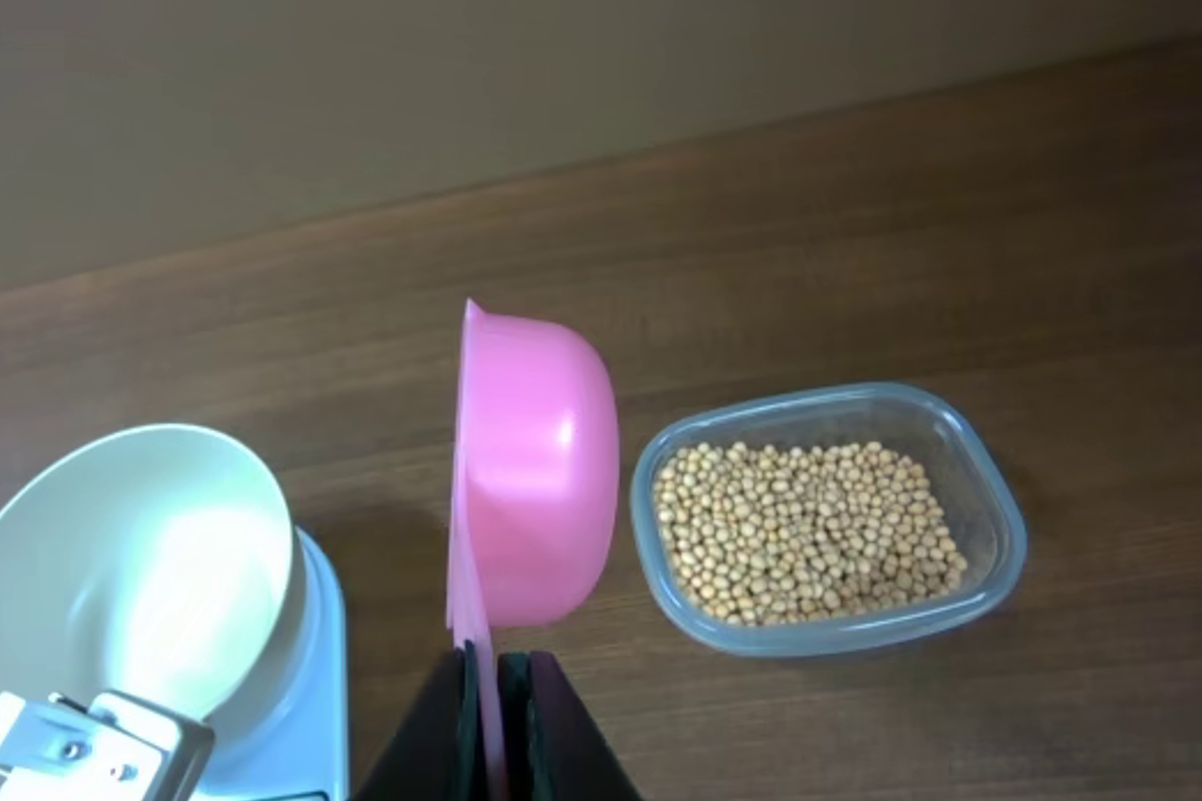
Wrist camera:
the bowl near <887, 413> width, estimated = 16.3 cm
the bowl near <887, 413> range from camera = 36.6 cm
